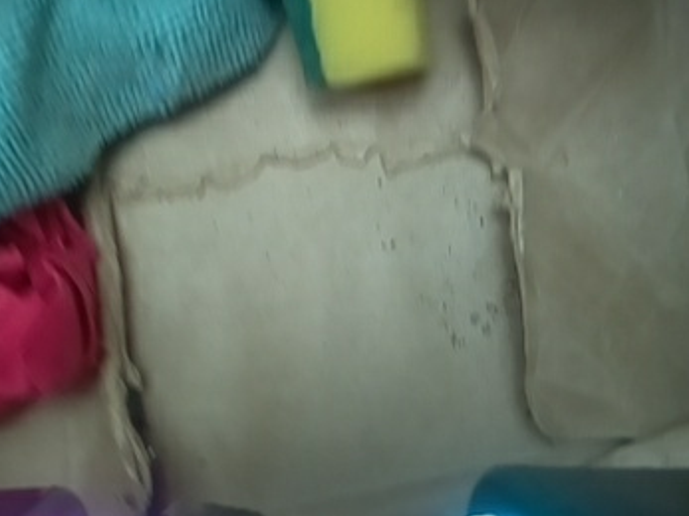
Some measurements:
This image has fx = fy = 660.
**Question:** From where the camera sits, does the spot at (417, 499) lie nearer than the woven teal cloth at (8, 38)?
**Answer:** nope

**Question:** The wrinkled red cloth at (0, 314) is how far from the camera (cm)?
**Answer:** 12.5cm

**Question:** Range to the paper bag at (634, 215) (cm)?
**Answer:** 17.8cm

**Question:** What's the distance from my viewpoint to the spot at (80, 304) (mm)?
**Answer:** 144mm

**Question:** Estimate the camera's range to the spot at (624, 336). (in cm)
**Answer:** 17.4cm

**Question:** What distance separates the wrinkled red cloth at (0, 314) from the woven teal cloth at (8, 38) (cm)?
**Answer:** 5.6cm

